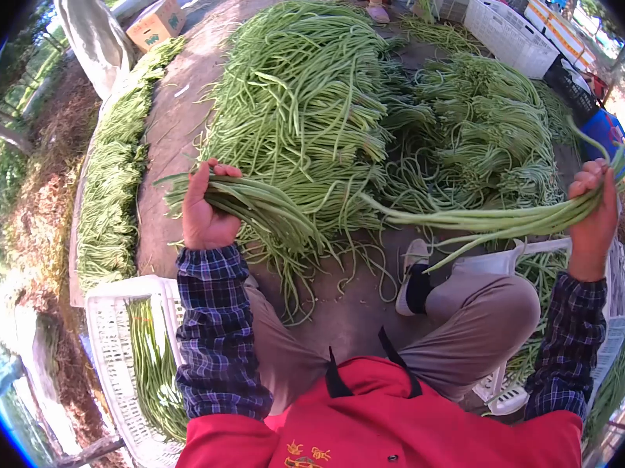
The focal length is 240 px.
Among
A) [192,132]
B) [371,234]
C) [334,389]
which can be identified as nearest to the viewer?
[334,389]

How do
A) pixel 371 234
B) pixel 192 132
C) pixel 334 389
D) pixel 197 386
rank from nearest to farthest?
pixel 197 386 → pixel 334 389 → pixel 371 234 → pixel 192 132

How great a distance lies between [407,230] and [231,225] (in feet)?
2.04

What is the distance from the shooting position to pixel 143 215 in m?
0.92

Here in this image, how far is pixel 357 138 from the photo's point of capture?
0.61 meters

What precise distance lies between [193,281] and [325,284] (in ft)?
1.71

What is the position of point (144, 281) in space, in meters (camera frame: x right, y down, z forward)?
(-0.533, 0.150, 0.618)

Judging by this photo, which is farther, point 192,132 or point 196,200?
point 192,132

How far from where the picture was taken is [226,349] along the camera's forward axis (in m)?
0.25

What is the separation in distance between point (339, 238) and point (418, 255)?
0.25 meters

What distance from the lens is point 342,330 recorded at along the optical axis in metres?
0.71

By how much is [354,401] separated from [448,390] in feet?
0.66

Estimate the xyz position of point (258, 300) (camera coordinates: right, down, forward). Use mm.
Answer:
(-87, 106, 367)

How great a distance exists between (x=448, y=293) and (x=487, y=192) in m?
0.52

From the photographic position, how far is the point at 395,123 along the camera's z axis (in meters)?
0.78

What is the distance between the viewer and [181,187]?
0.933 ft

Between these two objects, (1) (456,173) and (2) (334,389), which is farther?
(1) (456,173)

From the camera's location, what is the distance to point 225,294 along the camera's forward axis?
0.27 metres

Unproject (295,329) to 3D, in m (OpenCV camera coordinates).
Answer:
(-0.056, 0.308, 0.737)

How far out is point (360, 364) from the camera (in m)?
0.38

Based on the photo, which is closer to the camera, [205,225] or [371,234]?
[205,225]

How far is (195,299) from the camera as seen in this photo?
0.25 metres

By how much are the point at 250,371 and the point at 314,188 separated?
477 millimetres
